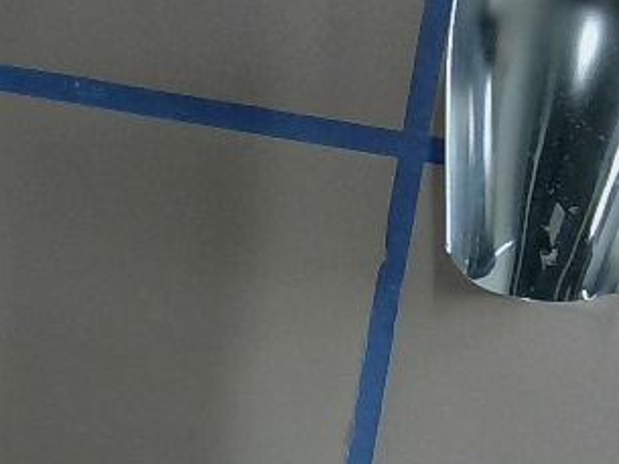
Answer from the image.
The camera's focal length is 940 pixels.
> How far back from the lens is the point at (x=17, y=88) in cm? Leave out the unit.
35.6
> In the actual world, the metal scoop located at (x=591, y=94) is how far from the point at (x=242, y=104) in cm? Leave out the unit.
12.6
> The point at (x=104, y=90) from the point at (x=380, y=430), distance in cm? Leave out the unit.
16.2
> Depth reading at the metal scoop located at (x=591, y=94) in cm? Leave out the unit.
31.2
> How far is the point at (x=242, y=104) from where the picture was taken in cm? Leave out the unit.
35.2
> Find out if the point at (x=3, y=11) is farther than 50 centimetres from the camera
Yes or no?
No
